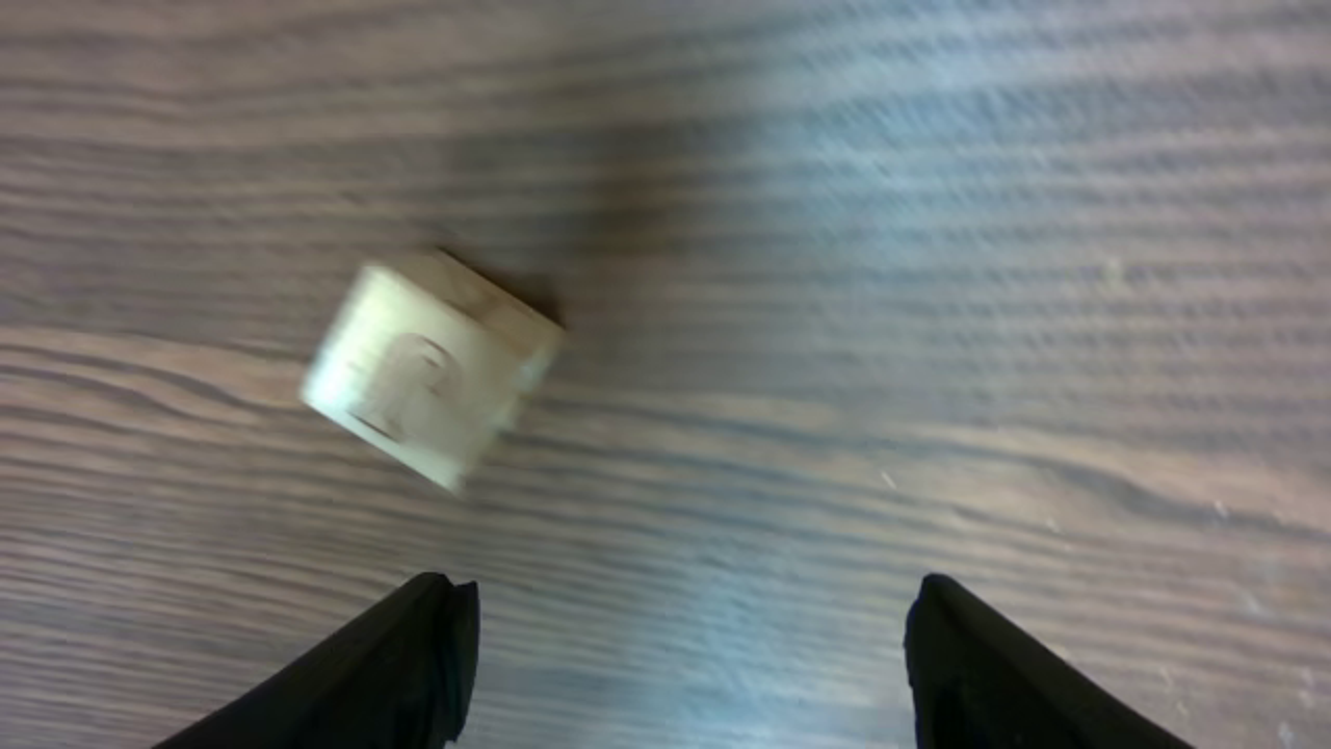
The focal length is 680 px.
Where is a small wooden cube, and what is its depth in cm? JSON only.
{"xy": [437, 354], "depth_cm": 11.5}
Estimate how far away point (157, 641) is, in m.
0.17
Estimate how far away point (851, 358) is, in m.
0.14
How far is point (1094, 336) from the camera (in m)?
0.14
